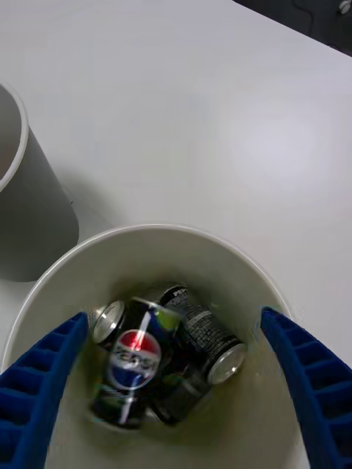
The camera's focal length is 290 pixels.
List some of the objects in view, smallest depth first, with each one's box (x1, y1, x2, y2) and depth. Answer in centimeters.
1. white bucket: [2, 226, 299, 469], 25.2 cm
2. black pepsi can: [90, 298, 182, 429], 25.8 cm
3. black pepsi can: [159, 285, 246, 385], 27.5 cm
4. black pepsi can: [92, 300, 127, 351], 30.8 cm
5. gray bucket: [0, 84, 79, 281], 33.4 cm

